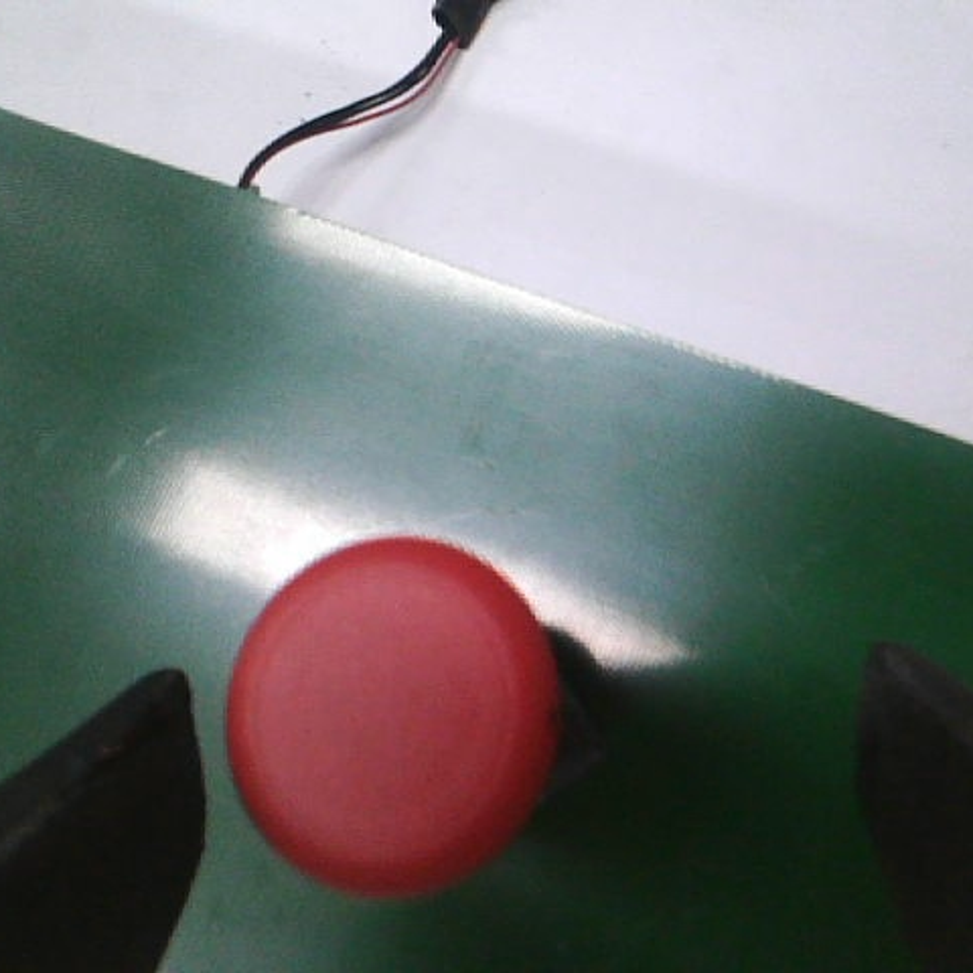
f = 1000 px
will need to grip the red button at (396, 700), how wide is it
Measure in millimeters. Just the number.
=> 35
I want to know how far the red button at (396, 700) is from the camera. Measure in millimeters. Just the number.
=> 105
